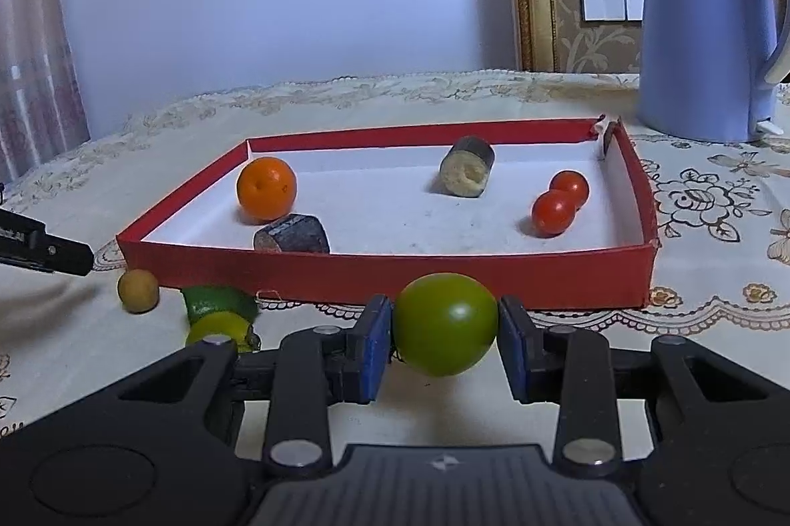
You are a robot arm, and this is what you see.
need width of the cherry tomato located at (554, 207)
2.6 cm
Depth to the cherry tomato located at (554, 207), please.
29.1 cm
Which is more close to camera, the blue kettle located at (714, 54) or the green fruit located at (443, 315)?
the green fruit
